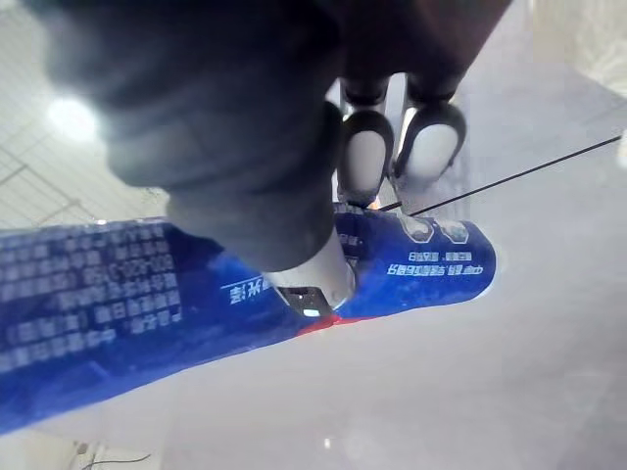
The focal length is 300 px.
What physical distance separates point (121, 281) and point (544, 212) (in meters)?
0.65

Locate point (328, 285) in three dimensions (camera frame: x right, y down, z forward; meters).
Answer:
(0.009, 0.015, 0.110)

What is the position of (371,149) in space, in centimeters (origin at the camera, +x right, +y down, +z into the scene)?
(2.7, -3.9, 12.0)

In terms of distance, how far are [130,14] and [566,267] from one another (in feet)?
2.79

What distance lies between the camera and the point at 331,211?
0.09 m

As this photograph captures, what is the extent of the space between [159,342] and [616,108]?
0.61 m

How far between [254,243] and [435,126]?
0.08 metres

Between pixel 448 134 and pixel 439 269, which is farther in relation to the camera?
pixel 439 269

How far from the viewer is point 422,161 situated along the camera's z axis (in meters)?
0.12

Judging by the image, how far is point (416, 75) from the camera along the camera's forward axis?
0.09 m

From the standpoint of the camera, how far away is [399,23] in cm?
7.5

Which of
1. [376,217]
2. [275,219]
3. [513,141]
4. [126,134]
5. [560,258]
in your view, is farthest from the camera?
[560,258]

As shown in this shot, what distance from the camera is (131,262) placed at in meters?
0.10

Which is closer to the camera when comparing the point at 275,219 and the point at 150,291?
the point at 275,219

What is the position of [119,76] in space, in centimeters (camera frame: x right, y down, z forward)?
(-2.6, -2.3, 4.0)

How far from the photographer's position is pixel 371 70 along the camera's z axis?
0.08 meters

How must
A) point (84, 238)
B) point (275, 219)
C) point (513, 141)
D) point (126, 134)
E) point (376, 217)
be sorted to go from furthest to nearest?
point (513, 141) > point (376, 217) > point (84, 238) > point (275, 219) > point (126, 134)

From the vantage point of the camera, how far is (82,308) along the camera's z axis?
88 mm

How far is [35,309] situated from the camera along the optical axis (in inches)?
3.29

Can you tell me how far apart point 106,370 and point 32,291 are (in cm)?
3.1

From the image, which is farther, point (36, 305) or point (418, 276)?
point (418, 276)

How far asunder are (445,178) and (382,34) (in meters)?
0.43

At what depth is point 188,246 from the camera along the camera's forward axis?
0.11 meters
